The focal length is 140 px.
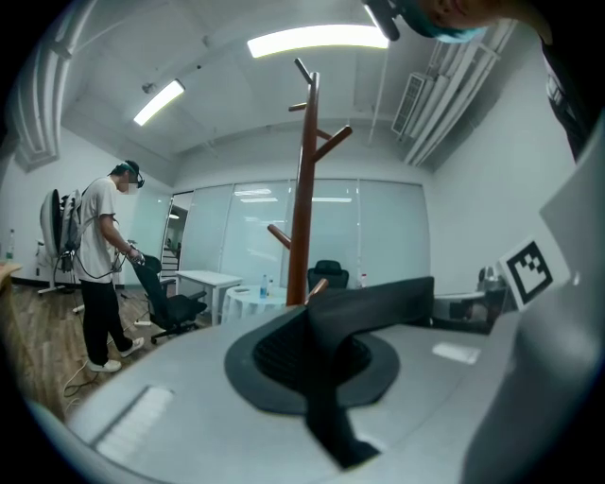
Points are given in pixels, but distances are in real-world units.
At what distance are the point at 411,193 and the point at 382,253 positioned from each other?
1.16 meters

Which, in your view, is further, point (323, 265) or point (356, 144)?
point (356, 144)

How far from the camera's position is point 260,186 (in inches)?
92.29

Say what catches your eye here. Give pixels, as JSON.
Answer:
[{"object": "cloth", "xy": [354, 313]}]

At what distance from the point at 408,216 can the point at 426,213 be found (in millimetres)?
362

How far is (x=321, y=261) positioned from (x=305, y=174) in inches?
64.07

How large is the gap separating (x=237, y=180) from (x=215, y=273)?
1.72 m

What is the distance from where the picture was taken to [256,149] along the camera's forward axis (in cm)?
250.6

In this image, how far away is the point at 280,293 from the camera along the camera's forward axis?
61.56 inches

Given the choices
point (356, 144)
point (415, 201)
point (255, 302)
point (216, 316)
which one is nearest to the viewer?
point (255, 302)

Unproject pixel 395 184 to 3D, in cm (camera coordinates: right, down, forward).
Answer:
(150.4, -86.7, 201.6)

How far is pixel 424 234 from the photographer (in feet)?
5.95

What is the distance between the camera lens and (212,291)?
2.08 m

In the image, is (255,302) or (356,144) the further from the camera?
(356,144)

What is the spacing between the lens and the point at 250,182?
2396 mm

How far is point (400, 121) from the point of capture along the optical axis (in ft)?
4.64

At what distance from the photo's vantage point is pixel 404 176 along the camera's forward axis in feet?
6.58

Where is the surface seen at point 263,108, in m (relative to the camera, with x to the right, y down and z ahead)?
(-0.655, -2.127, 1.813)
